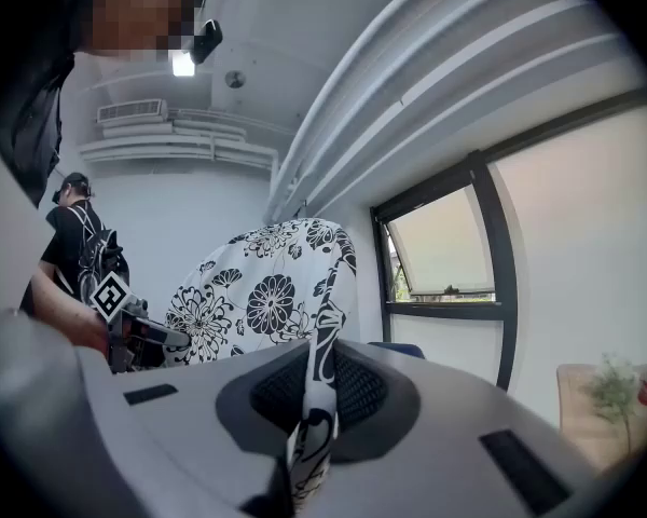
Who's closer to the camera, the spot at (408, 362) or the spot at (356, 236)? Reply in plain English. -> The nearer one is the spot at (408, 362).
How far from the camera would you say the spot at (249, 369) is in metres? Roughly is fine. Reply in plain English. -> I'd estimate 0.07 m.
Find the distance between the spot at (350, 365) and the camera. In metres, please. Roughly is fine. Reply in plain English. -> Around 0.08 m.
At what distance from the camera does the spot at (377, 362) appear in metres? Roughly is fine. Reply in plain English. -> Roughly 0.07 m.
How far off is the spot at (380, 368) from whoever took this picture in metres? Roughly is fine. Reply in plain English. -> Its depth is about 0.07 m.
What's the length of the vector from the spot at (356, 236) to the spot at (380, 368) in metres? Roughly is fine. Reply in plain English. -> They're about 0.91 m apart.
